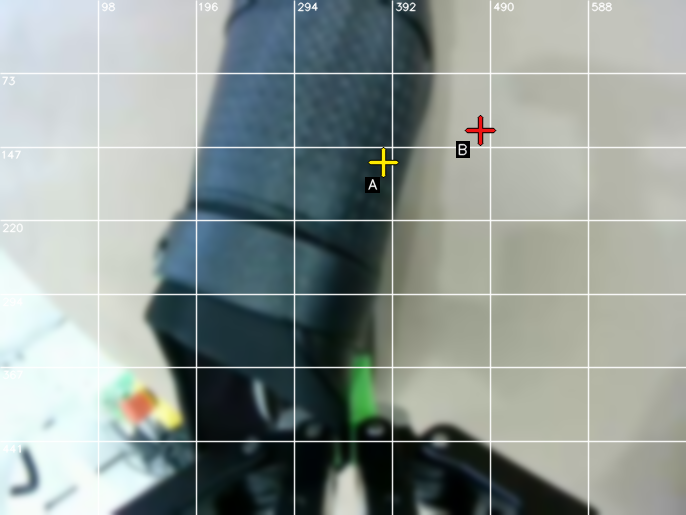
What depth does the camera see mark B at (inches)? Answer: About 6.1 inches from the camera.
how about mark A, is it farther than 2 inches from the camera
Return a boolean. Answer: true
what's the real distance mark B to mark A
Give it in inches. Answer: That's roughly 2.3 inches.
